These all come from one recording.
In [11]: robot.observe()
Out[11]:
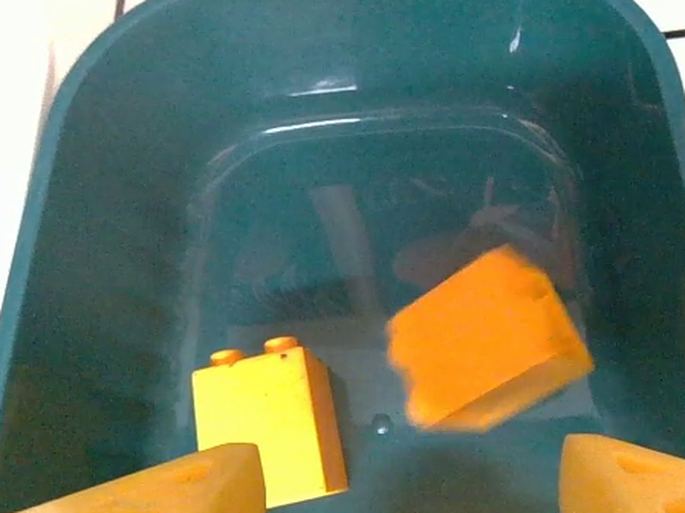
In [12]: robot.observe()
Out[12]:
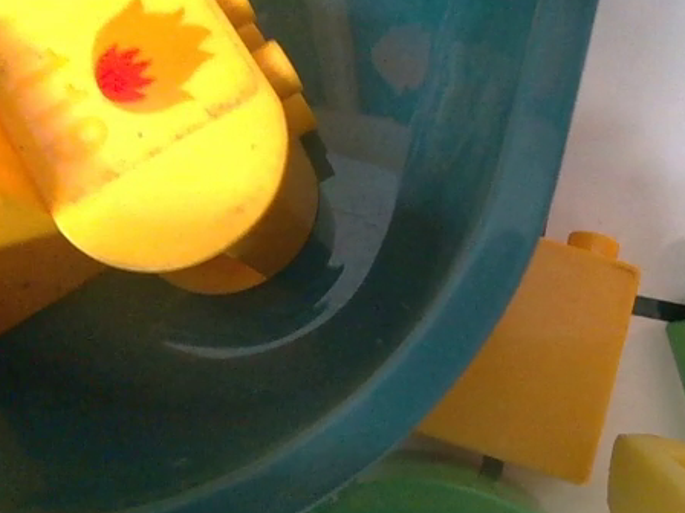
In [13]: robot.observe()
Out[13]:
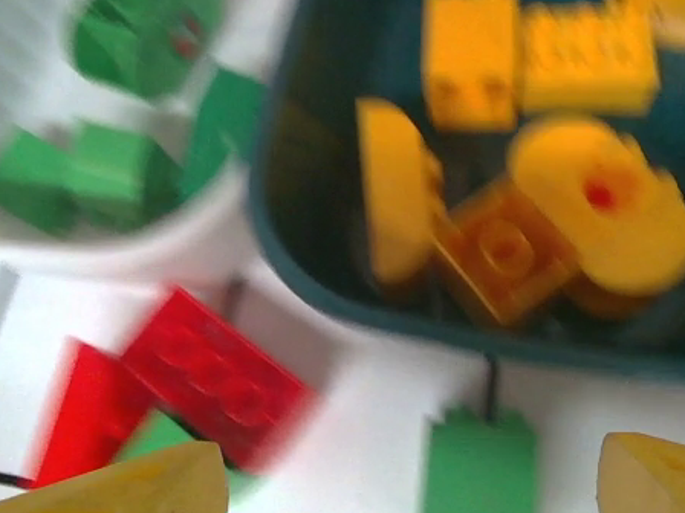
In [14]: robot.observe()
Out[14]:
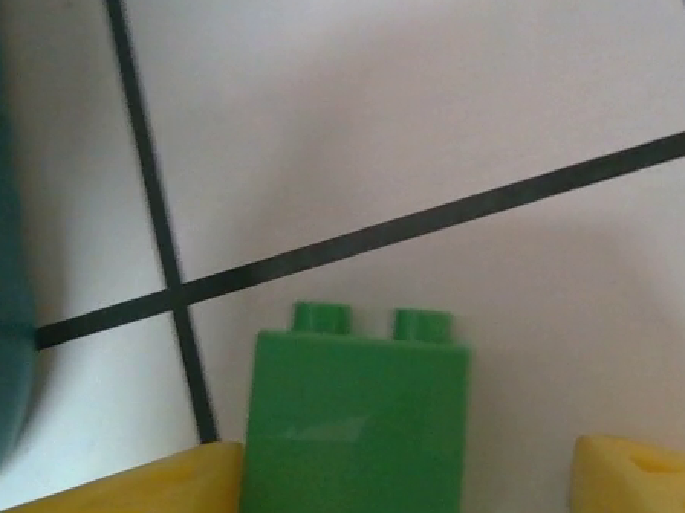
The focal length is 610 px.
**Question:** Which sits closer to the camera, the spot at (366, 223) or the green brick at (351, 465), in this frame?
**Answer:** green brick at (351, 465)

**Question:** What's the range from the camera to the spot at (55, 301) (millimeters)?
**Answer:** 116

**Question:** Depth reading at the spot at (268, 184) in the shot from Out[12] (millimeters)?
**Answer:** 92

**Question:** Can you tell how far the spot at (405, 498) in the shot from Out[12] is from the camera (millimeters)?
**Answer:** 85

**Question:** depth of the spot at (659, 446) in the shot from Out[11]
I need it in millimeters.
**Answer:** 145

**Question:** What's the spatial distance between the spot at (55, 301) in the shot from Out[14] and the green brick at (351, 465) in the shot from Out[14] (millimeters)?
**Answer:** 66

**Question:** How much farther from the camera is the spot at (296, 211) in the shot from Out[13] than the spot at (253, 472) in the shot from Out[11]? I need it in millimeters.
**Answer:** 93

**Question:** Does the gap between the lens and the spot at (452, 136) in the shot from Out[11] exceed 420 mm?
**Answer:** No

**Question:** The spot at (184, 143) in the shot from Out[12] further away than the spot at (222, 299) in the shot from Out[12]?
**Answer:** No

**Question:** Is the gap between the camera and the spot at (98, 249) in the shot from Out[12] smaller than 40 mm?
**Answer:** No

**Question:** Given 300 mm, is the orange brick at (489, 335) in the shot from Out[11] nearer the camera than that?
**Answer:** Yes

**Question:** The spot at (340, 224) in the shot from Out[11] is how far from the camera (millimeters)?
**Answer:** 209

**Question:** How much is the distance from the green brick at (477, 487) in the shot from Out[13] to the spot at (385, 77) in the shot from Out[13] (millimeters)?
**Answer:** 158

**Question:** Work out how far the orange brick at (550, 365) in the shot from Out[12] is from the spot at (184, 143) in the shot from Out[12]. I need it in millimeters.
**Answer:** 69

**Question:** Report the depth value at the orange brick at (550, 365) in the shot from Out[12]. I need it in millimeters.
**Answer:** 99

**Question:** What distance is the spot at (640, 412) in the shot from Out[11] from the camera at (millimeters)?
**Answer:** 156

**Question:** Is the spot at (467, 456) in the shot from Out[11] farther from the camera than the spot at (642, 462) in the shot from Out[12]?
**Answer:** Yes

